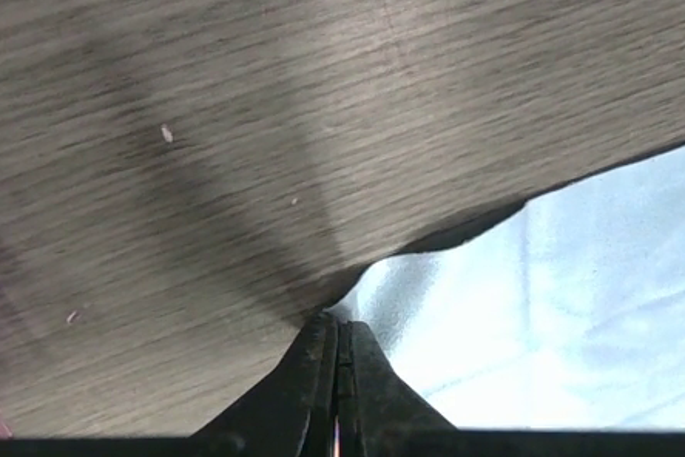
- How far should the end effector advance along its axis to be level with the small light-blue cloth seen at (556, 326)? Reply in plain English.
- Depth-wise, along the approach, the small light-blue cloth seen at (556, 326) lies in front of the fingers by 1.6 centimetres.
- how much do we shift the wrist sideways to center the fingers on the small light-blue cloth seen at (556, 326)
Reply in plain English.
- Compared with the fingertips, the small light-blue cloth seen at (556, 326) sits off to the side by 5.9 centimetres right.
